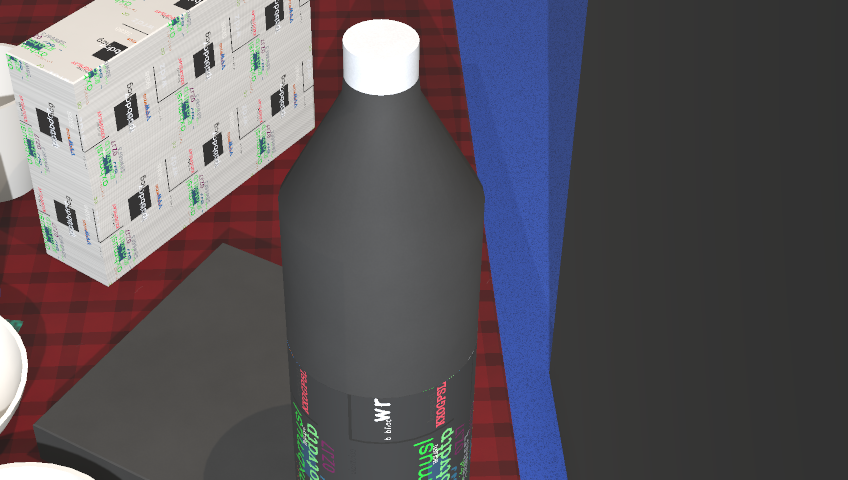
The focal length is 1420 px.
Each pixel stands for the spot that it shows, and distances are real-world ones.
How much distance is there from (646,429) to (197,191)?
0.43 metres

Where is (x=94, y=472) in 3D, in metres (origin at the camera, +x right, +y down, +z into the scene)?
(-0.179, 0.126, 0.770)

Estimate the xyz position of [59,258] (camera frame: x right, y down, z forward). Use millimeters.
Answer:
(-235, 12, 918)

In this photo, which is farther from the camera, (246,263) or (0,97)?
(0,97)

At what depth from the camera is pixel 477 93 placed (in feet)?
7.04

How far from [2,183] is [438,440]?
43.7 cm

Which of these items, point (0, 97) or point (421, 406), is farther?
point (0, 97)

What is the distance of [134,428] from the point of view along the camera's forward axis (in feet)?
2.54

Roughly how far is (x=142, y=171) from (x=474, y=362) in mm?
320

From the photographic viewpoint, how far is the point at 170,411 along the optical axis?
78.3cm

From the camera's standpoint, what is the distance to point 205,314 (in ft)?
2.76

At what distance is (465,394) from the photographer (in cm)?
65.3

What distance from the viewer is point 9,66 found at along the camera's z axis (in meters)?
0.83

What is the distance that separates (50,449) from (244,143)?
0.27m

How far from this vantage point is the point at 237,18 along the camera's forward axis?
2.971 feet

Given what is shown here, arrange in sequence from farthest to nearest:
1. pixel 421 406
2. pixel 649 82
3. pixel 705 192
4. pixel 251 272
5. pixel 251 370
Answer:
1. pixel 649 82
2. pixel 705 192
3. pixel 251 272
4. pixel 251 370
5. pixel 421 406

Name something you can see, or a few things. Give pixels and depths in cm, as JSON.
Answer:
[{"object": "box", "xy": [188, 386], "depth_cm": 79.7}]

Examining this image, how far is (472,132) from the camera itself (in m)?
2.07
